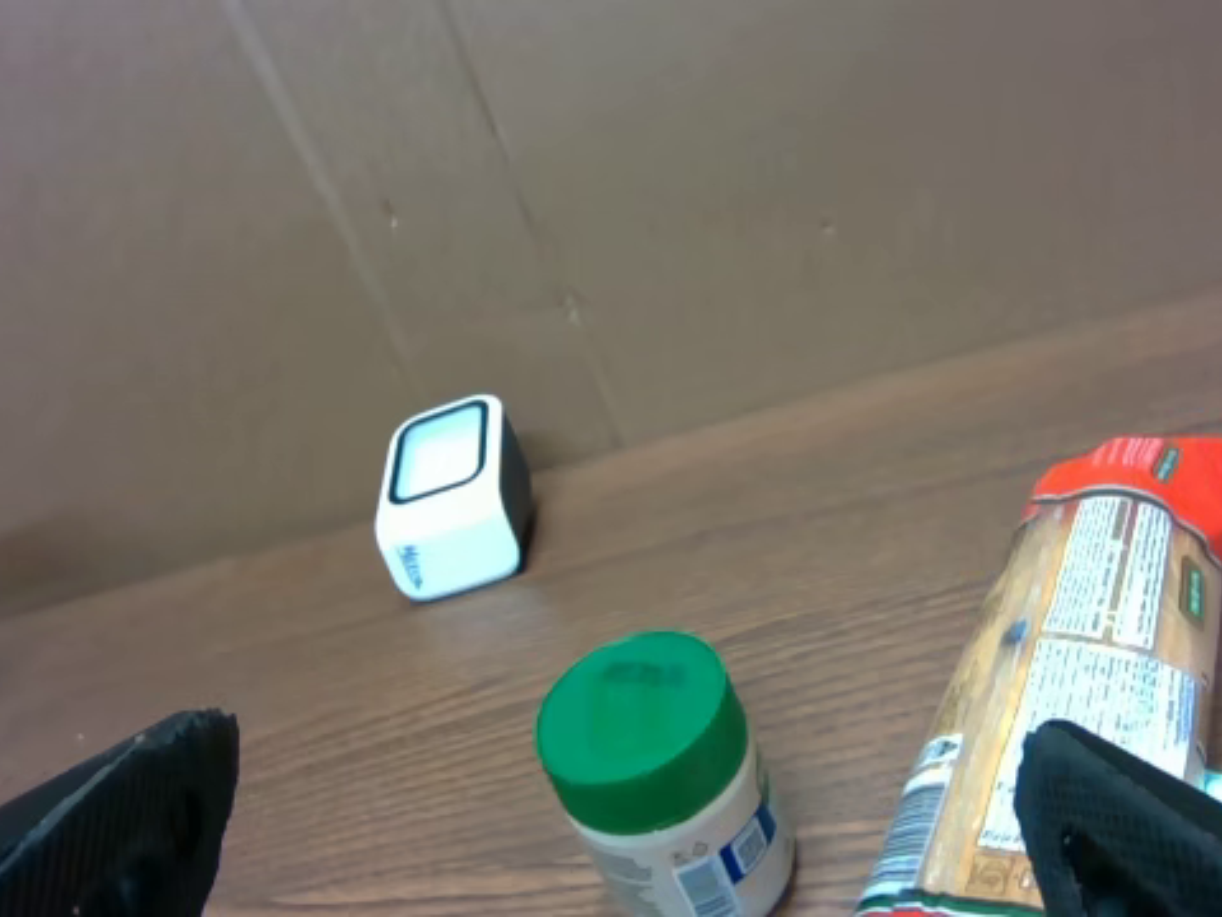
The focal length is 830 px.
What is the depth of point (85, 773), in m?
0.07
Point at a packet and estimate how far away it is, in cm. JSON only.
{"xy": [1088, 653], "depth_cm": 25.8}
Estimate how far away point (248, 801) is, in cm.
42.7
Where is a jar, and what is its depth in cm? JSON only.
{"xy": [647, 750], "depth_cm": 24.2}
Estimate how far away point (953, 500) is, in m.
0.44
